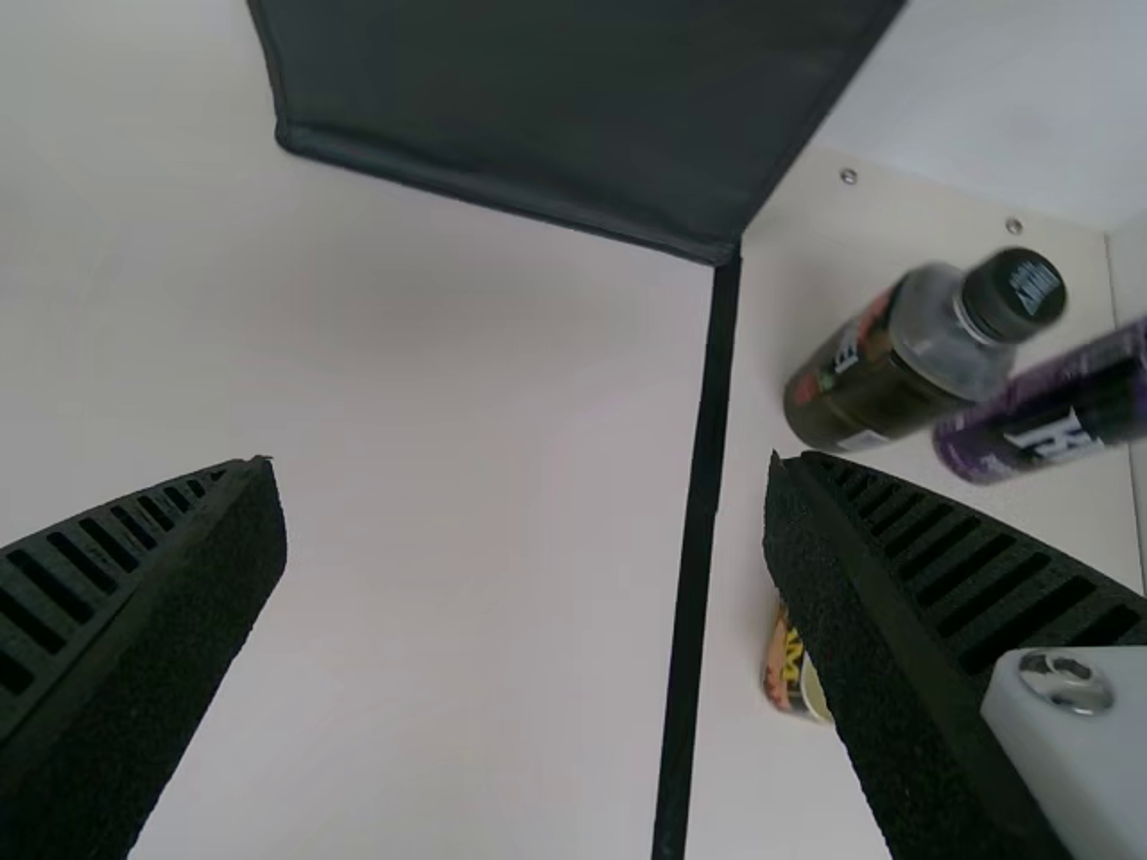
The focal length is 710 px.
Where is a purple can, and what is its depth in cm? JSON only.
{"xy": [1056, 404], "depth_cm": 37.6}
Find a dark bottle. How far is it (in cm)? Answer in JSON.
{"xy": [904, 350], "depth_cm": 33.5}
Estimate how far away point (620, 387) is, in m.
0.431
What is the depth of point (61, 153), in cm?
40.3
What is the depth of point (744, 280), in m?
0.473
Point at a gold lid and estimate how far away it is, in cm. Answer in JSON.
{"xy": [789, 667], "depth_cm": 37.3}
